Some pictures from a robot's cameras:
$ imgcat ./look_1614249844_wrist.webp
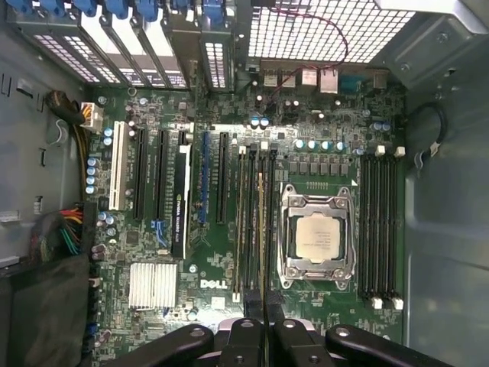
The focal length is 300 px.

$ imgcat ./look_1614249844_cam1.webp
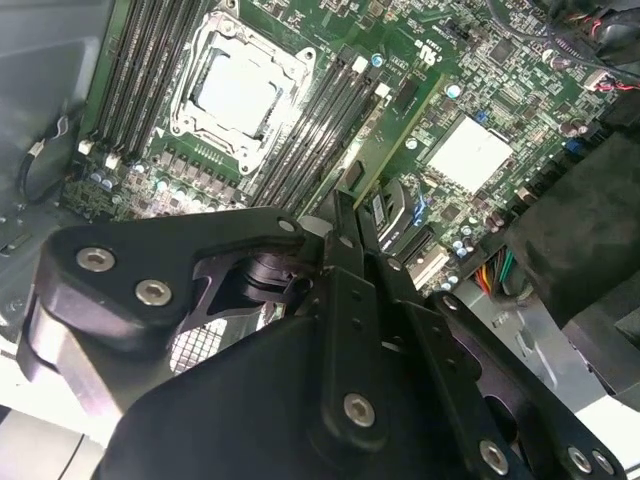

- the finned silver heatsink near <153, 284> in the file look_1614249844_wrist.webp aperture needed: 43 mm
